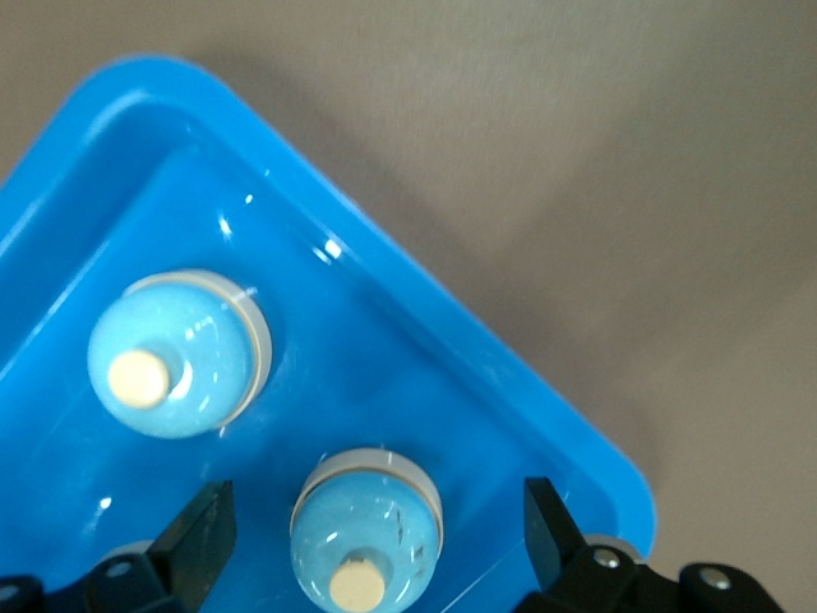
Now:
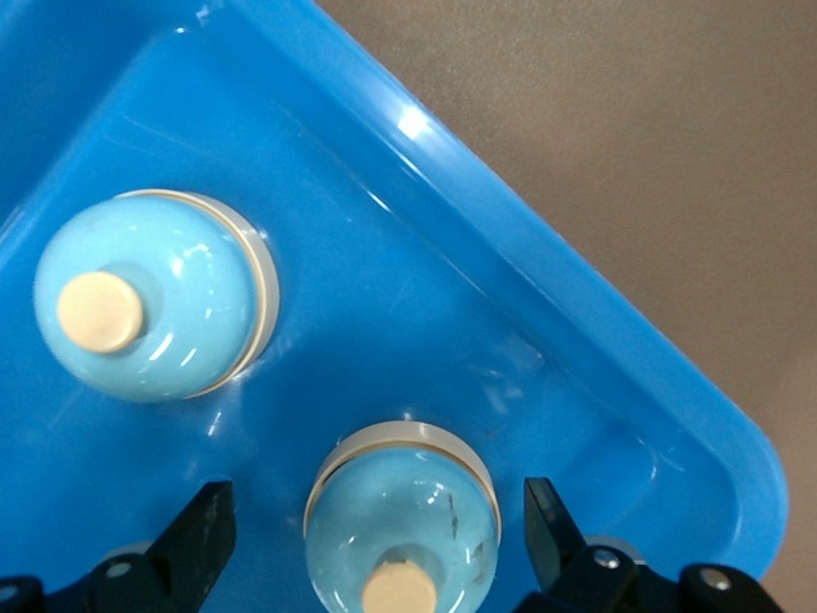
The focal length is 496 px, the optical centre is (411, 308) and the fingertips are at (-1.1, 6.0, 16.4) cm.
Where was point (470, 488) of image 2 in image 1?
[416, 504]
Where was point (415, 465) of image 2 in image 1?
[375, 486]
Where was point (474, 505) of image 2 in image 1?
[418, 518]
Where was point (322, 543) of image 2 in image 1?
[303, 543]
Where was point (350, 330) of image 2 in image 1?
[328, 376]
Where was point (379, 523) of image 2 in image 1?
[345, 530]
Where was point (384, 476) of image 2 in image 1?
[352, 494]
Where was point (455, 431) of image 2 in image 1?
[411, 456]
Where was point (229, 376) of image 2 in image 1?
[234, 413]
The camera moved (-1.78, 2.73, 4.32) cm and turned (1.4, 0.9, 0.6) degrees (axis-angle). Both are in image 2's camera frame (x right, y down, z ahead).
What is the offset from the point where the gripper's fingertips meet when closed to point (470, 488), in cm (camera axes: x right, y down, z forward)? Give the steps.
Match in image 1: (416, 504)
Lens distortion: small
With the camera's turn undone = (416, 504) rotated by (-1.4, -0.9, -0.6) degrees = (410, 518)
Disparity in x = 410 - 470 = -60 px
Pixels from centre = 410 - 411 = -1 px
Depth = (focal length × move right - pixels from centre × move ahead) / disparity = (496 × (-1.78) - (-1) × 4.32) / (-60) = (-882.88 - (-4.32)) / (-60) = -878.56 / (-60) = 14.6 cm
Right of the camera = (x - centre x) × depth / focal length = (470 - 411) × 14.6 / 496 = 1.7 cm
Down from the camera = (y - centre y) × depth / focal length = (488 - 308) × 14.6 / 496 = 5.3 cm
Offset = (right, down, depth) - fingertips = (1.7, 5.3, 14.6) - (-1.1, 6.0, 16.4) = (2.8, -0.7, -1.8) cm
Between the fingers? maybe
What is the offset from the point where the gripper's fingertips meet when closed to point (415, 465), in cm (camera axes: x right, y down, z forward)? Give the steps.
Match in image 1: (375, 486)
Lens distortion: small
With the camera's turn undone = (375, 486) rotated by (-1.4, -0.9, -0.6) degrees = (369, 500)
Disparity in x = 369 - 415 = -46 px
Pixels from centre = 369 - 411 = -42 px
Depth = (focal length × move right - pixels from centre × move ahead) / disparity = (496 × (-1.78) - (-42) × 4.32) / (-46) = (-882.88 - (-181.44)) / (-46) = -701.44 / (-46) = 15.2 cm
Right of the camera = (x - centre x) × depth / focal length = (415 - 411) × 15.2 / 496 = 0.1 cm
Down from the camera = (y - centre y) × depth / focal length = (465 - 308) × 15.2 / 496 = 4.8 cm
Offset = (right, down, depth) - fingertips = (0.1, 4.8, 15.2) - (-1.1, 6.0, 16.4) = (1.2, -1.2, -1.2) cm
Between the fingers? maybe
